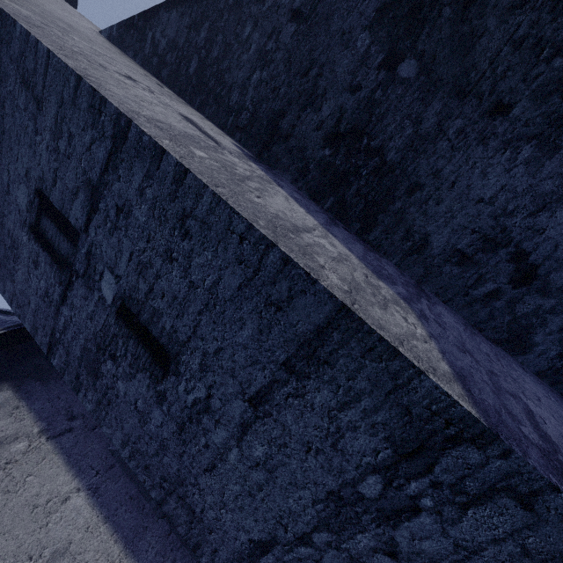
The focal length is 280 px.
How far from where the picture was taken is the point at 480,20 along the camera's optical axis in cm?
276

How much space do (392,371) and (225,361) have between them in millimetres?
1323

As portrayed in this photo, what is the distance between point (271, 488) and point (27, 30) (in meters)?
4.80

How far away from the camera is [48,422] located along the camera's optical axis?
392cm

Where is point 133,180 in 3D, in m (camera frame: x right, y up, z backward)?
(-1.29, 0.88, -2.45)

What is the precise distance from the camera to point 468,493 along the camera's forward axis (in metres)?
1.71

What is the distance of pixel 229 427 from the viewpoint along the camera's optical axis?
2.51 meters

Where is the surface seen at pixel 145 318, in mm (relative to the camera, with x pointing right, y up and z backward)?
(-1320, -363, -2734)

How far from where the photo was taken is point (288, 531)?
95.8 inches

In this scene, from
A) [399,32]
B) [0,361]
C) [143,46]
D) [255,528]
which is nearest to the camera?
[255,528]

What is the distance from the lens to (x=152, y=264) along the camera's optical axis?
2545 mm

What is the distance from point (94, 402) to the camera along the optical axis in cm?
347

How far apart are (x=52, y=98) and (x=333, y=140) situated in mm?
3211

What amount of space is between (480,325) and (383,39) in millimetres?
3757

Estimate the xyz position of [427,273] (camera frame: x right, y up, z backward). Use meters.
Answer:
(1.96, 0.11, -3.77)

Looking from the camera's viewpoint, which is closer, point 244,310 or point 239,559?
point 244,310

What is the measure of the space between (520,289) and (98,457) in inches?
234

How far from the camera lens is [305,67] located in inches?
155

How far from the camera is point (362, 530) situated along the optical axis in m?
2.09

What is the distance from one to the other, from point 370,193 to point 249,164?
5.55 feet

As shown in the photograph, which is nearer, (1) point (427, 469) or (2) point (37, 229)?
(1) point (427, 469)

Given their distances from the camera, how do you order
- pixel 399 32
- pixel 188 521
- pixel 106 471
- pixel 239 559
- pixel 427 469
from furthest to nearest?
pixel 106 471 > pixel 399 32 > pixel 188 521 > pixel 239 559 > pixel 427 469
